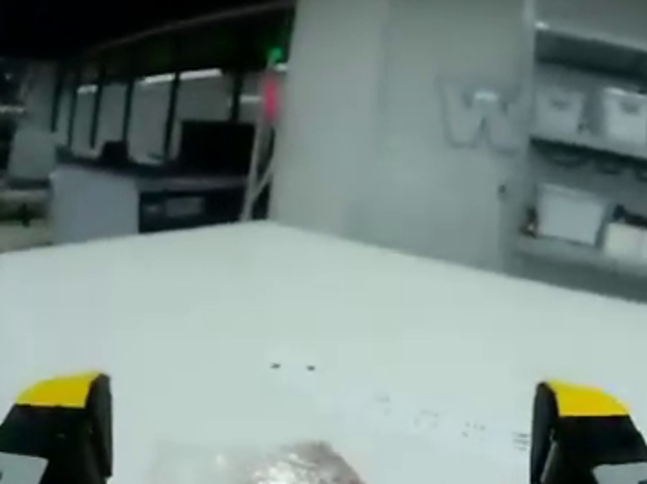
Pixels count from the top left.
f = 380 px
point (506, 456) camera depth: 0.24 meters
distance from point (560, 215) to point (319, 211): 1.60 meters
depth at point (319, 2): 2.46 meters
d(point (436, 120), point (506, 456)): 2.48 meters
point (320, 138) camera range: 2.60 meters
